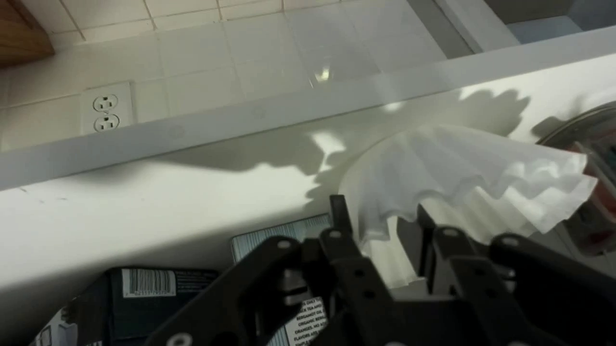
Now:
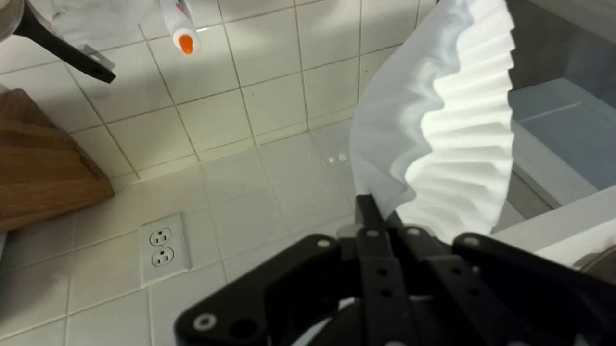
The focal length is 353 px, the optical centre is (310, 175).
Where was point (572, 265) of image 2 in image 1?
[531, 133]
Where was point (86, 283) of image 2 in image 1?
[19, 141]
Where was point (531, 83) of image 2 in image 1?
[531, 19]
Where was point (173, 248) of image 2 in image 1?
[118, 116]
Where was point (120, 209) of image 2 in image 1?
[60, 70]
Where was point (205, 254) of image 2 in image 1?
[153, 126]
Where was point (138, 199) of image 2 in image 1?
[83, 62]
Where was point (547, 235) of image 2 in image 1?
[512, 65]
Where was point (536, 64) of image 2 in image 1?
out of view
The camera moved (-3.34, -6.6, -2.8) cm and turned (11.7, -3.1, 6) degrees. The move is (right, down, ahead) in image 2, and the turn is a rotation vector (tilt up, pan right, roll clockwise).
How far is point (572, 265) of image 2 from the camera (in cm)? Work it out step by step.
Same point in image 1: (531, 133)
Lens distortion: small
Corrected for the turn = (531, 133) rotated by (-11.7, 3.1, -6) degrees = (554, 181)
Shift in y = 181 - 265 = -84 px
Pixels from centre = 181 - 175 = 6 px
Depth = (focal length * move down - pixels from centre * move ahead) / shift = (353 * (-6.6) - 6 * (-2.8)) / (-84) = (-2329.8 - (-16.8)) / (-84) = -2313 / (-84) = 27.5 cm
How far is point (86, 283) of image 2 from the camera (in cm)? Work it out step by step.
Same point in image 1: (19, 141)
Lens distortion: small
Corrected for the turn = (19, 141) rotated by (-11.7, 3.1, -6) degrees = (49, 242)
Shift in y = 242 - 283 = -41 px
Pixels from centre = 242 - 175 = 67 px
Depth = (focal length * move down - pixels from centre * move ahead) / shift = (353 * (-6.6) - 67 * (-2.8)) / (-41) = (-2329.8 - (-187.6)) / (-41) = -2142.2 / (-41) = 52.2 cm
